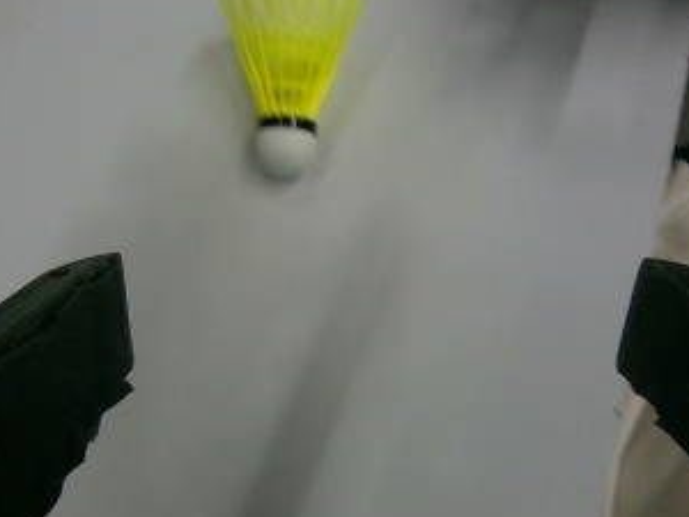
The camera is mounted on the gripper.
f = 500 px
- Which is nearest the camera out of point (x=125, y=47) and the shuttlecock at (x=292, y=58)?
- The shuttlecock at (x=292, y=58).
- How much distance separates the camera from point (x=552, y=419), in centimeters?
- 21.4 cm.
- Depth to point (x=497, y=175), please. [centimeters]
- 24.4 cm.
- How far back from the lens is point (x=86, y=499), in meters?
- 0.183 m.
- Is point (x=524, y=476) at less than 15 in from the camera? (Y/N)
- Y.
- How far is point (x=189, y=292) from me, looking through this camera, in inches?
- 8.2 in.
